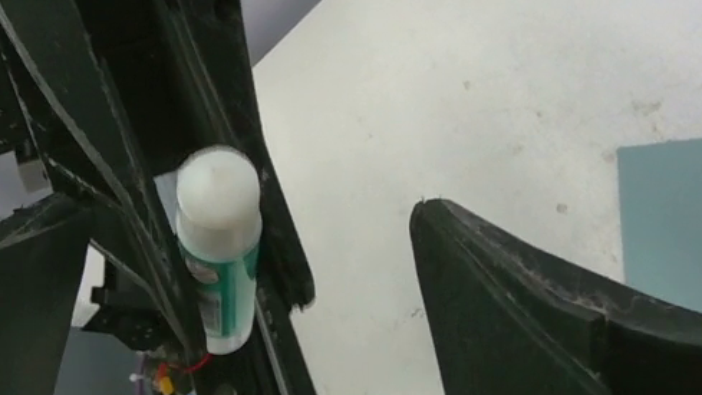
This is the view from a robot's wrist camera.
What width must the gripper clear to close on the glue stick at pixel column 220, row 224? about 1.7 centimetres
